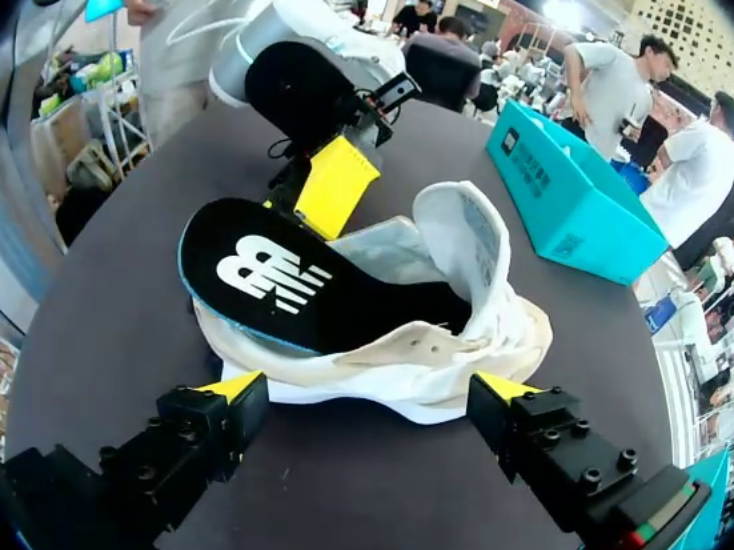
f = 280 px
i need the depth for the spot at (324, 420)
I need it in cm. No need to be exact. Somewhere near 19 cm.
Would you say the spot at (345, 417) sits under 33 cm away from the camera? yep
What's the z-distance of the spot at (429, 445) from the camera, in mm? Somewhere near 189 mm.
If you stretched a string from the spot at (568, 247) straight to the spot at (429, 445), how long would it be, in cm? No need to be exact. About 34 cm.
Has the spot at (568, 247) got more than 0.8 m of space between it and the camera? nope
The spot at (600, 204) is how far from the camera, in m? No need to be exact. Roughly 0.27 m from the viewpoint.
